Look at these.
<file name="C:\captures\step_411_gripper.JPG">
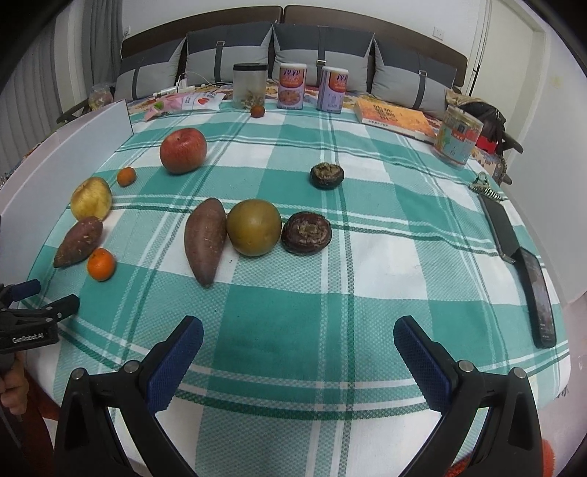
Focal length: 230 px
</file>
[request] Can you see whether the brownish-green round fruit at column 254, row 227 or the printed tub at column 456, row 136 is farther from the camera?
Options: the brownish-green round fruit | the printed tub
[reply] the printed tub
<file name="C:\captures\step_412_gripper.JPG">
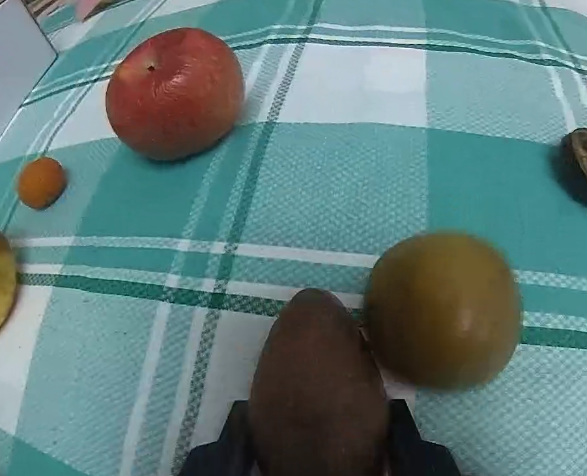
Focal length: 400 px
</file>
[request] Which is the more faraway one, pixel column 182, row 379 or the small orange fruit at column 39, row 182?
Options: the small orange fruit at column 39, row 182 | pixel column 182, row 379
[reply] the small orange fruit at column 39, row 182
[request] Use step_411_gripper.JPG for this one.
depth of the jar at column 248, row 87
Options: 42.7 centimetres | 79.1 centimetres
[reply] 42.7 centimetres
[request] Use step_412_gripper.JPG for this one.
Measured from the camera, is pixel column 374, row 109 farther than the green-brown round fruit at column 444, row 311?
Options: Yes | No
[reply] Yes
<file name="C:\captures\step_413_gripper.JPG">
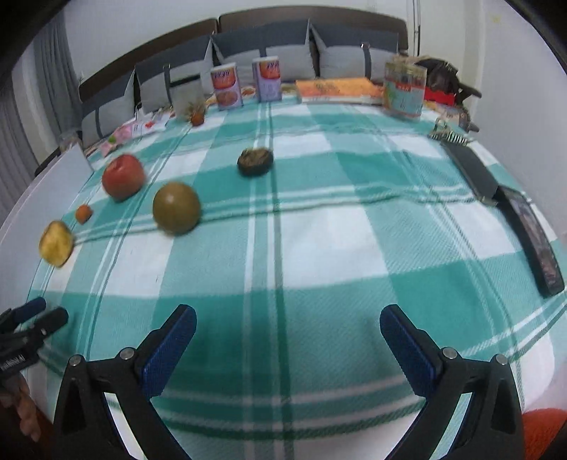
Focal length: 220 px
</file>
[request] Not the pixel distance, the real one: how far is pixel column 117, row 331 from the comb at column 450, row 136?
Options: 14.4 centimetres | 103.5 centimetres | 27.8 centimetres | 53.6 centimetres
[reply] 53.6 centimetres
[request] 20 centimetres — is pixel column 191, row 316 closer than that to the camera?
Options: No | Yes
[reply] Yes
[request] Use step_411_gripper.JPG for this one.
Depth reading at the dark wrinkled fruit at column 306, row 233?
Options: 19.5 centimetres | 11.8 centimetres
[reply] 19.5 centimetres
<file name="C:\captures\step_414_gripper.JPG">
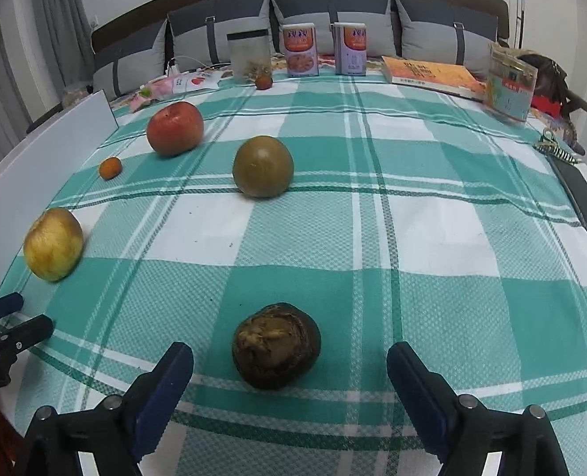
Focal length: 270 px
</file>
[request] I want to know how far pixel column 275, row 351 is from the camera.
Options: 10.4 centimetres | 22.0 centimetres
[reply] 10.4 centimetres
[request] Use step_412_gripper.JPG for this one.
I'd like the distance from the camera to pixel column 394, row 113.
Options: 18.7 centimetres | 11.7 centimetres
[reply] 18.7 centimetres
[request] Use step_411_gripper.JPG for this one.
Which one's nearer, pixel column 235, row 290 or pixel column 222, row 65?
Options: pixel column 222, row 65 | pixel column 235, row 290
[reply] pixel column 235, row 290
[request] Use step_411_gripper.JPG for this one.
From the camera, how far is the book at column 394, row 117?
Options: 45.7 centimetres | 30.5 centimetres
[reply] 45.7 centimetres
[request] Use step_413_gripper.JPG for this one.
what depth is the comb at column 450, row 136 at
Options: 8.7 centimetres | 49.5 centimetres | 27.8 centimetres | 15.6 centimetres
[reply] 27.8 centimetres
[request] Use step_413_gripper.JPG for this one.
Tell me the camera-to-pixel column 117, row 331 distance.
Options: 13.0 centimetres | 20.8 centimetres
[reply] 13.0 centimetres
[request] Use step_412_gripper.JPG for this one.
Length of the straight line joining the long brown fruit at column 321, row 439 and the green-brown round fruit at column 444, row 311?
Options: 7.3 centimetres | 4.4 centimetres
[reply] 4.4 centimetres
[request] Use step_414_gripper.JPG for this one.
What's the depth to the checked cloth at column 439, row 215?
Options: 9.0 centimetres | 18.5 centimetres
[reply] 18.5 centimetres
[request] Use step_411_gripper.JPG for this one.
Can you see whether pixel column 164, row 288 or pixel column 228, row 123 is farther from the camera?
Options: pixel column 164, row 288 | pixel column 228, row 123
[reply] pixel column 228, row 123
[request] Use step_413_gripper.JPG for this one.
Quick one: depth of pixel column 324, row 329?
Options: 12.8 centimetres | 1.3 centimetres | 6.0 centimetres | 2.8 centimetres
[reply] 12.8 centimetres
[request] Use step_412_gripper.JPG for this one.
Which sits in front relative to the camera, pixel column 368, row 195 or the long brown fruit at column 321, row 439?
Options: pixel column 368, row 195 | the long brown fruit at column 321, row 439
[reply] the long brown fruit at column 321, row 439
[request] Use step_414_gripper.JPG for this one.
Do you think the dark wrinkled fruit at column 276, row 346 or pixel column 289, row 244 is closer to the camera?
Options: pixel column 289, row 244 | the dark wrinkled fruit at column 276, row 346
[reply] the dark wrinkled fruit at column 276, row 346
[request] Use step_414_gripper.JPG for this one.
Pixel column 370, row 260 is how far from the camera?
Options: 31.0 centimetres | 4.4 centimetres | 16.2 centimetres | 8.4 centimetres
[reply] 16.2 centimetres
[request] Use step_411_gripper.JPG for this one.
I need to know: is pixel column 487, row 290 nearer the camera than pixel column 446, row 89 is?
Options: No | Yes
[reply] Yes
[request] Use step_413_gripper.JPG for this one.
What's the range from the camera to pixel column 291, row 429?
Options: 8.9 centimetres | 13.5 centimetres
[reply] 8.9 centimetres
